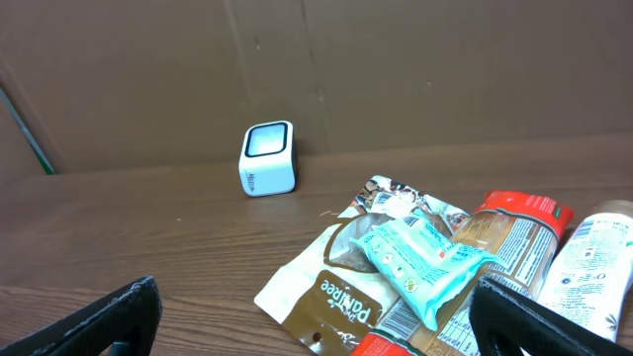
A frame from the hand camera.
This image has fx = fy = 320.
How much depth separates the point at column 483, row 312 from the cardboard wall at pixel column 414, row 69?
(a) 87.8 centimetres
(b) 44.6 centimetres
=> (b) 44.6 centimetres
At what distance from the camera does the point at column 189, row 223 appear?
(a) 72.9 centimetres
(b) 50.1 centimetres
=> (b) 50.1 centimetres
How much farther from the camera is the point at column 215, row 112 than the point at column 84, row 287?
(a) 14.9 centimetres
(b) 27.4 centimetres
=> (b) 27.4 centimetres
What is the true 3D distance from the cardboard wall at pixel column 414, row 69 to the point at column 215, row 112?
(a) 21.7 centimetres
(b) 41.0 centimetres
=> (b) 41.0 centimetres
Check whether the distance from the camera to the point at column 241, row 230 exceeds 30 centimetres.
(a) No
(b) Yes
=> (b) Yes
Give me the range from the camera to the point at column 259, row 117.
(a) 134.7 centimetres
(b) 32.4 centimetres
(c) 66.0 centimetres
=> (c) 66.0 centimetres
